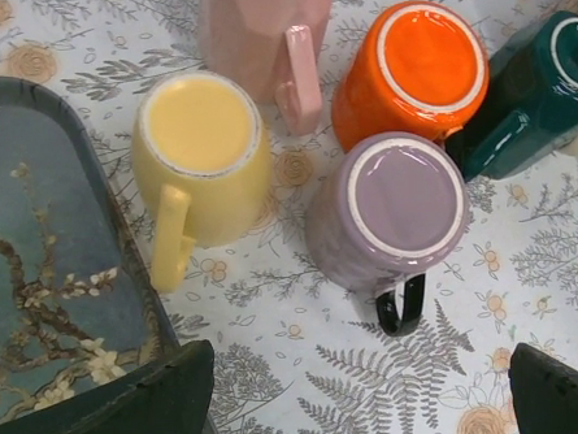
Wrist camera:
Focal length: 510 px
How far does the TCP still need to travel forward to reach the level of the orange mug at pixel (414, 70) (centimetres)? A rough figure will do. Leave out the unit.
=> 21
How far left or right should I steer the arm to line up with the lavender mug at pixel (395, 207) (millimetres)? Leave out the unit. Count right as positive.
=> +19
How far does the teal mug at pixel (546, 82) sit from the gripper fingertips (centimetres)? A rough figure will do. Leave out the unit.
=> 23
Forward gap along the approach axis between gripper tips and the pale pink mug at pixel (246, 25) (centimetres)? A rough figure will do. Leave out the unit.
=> 21
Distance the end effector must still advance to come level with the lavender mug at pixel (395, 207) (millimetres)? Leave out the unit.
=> 140
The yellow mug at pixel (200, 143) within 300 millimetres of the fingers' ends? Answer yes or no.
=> Yes.
